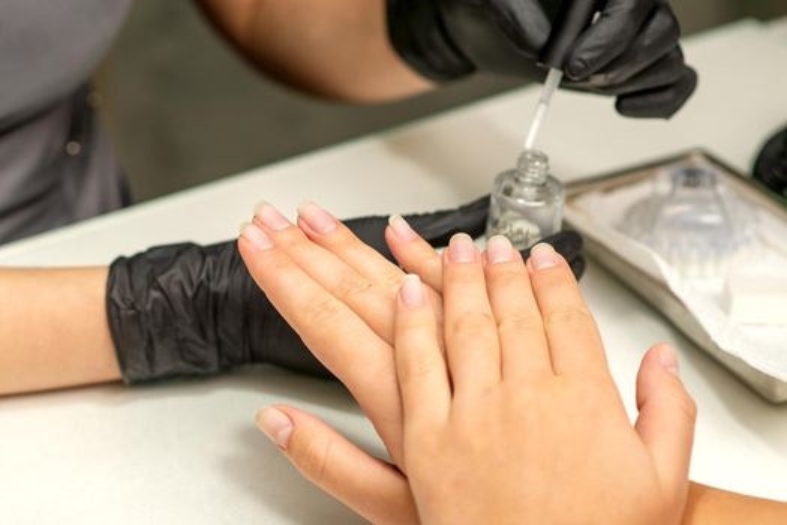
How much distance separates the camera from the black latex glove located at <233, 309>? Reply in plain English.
From the lens, the black latex glove located at <233, 309> is about 68.8cm away.
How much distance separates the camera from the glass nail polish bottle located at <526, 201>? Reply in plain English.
From the lens, the glass nail polish bottle located at <526, 201> is about 70.2cm away.
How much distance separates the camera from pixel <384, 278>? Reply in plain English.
From the lens, pixel <384, 278> is about 64.6cm away.
